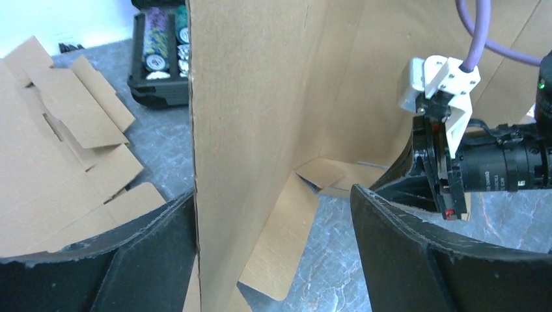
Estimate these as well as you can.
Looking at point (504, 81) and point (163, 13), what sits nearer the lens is point (504, 81).
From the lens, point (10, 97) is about 0.39 metres away.
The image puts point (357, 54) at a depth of 0.34 metres.
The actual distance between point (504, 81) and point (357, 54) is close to 0.17 metres.
